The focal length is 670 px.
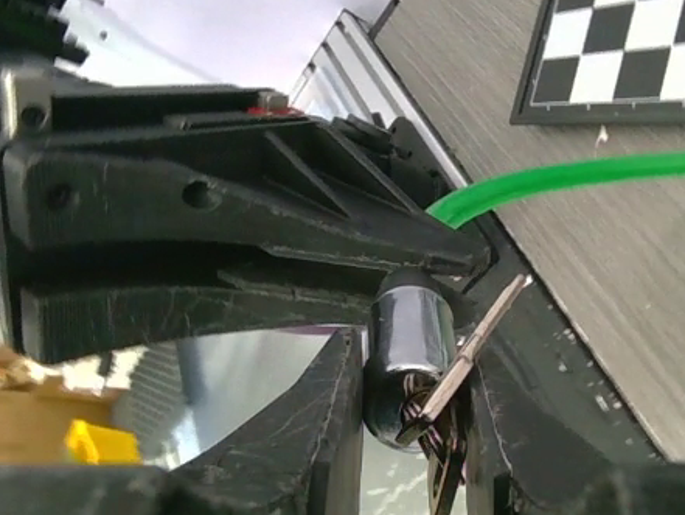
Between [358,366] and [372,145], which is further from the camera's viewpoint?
[372,145]

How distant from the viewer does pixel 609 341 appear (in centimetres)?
40.9

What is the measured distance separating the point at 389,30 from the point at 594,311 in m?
0.399

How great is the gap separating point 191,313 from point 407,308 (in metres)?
0.074

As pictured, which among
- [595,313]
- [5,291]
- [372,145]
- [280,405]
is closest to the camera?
[280,405]

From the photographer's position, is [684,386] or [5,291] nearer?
[5,291]

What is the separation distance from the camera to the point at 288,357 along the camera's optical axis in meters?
0.699

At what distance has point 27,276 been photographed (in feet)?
0.600

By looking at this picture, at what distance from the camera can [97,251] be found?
189 millimetres

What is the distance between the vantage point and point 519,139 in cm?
51.3

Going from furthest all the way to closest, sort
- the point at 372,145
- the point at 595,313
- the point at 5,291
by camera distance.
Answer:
the point at 372,145, the point at 595,313, the point at 5,291

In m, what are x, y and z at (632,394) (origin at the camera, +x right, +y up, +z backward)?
(0.177, -0.083, -0.388)

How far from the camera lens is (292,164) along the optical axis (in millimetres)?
207

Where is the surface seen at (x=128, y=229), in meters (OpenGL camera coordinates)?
(-0.053, 0.007, -0.178)

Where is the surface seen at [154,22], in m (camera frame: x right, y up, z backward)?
(-0.191, 0.242, -0.725)

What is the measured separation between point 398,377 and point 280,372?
23.17 inches

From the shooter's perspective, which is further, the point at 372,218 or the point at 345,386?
the point at 372,218

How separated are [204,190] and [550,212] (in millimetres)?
344

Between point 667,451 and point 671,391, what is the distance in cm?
3.5

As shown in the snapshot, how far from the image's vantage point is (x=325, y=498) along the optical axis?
3.21 inches

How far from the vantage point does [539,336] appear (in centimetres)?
45.4

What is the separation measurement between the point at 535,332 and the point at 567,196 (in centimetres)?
9.9

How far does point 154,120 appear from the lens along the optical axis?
0.684ft
